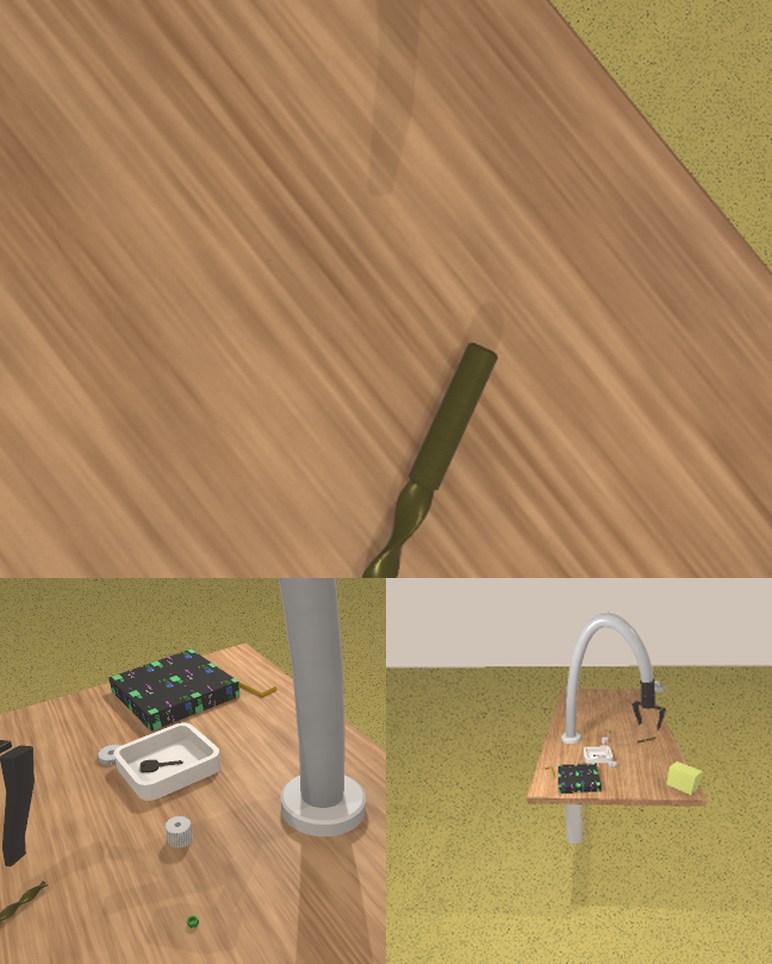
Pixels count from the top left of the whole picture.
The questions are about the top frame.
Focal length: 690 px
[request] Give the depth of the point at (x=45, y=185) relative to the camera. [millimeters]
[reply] 229 mm
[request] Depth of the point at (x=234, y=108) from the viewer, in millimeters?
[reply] 229 mm
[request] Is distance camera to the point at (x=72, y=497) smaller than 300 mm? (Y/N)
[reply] Y
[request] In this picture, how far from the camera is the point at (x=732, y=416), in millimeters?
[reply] 214 mm
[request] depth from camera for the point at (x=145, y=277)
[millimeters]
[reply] 225 mm
